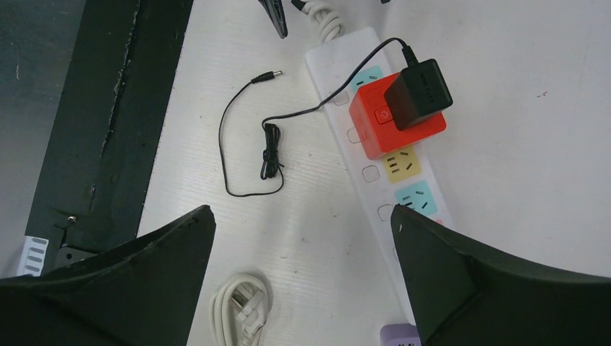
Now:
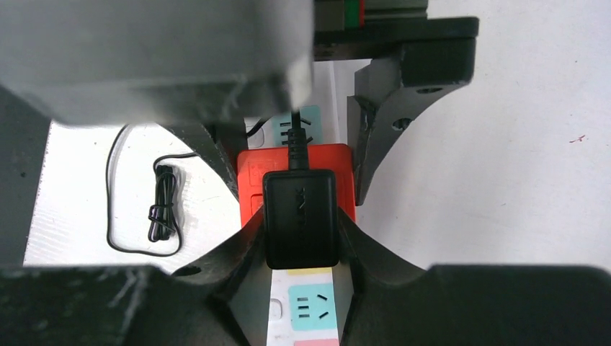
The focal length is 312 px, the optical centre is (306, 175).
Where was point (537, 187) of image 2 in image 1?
[520, 123]
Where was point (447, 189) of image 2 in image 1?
[458, 129]
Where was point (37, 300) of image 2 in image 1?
on the gripper
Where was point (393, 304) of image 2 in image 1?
on the gripper
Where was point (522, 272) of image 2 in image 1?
on the gripper
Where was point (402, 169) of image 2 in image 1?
hidden
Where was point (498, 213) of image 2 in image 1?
[496, 144]
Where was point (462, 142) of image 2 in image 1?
[464, 96]
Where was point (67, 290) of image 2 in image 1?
on the gripper
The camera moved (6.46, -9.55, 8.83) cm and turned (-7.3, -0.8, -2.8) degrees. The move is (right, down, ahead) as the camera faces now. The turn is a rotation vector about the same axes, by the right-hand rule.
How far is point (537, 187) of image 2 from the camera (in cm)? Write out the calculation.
In image 1: (520, 123)
Lens distortion: small
Without the rotation = (520, 123) rotated by (7.3, 0.8, 2.8) degrees = (536, 92)
Disparity in y = 92 - 187 = -95 px
Pixels from centre = 92 - 175 = -83 px
Depth = (focal length × move down - pixels from centre × move ahead) / disparity = (312 × (-9.55) - (-83) × 8.83) / (-95) = (-2979.6 - (-732.89)) / (-95) = -2246.71 / (-95) = 23.6 cm
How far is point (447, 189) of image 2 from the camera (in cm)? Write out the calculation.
In image 1: (458, 129)
Lens distortion: small
Without the rotation = (458, 129) rotated by (7.3, 0.8, 2.8) degrees = (471, 95)
Disparity in y = 95 - 189 = -94 px
Pixels from centre = 95 - 175 = -80 px
Depth = (focal length × move down - pixels from centre × move ahead) / disparity = (312 × (-9.55) - (-80) × 8.83) / (-94) = (-2979.6 - (-706.4)) / (-94) = -2273.2 / (-94) = 24.2 cm
